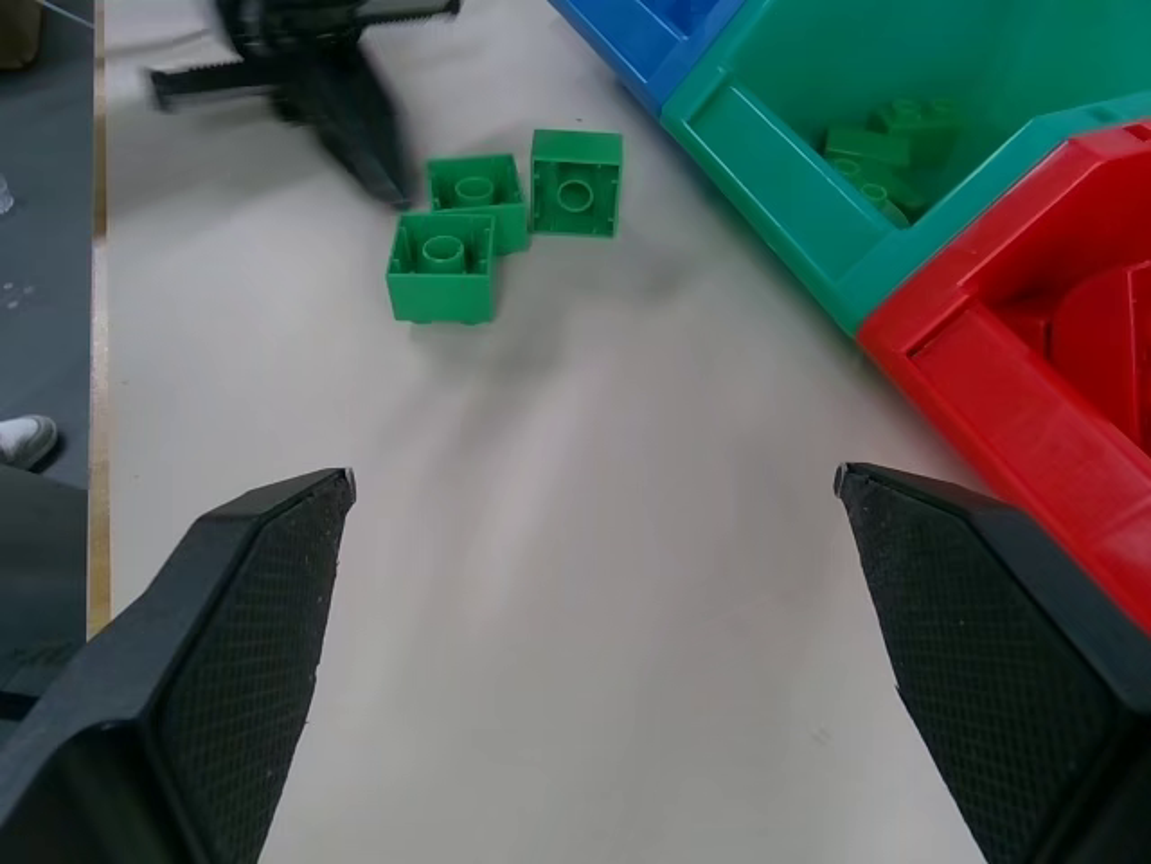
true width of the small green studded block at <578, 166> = 3.2 centimeters
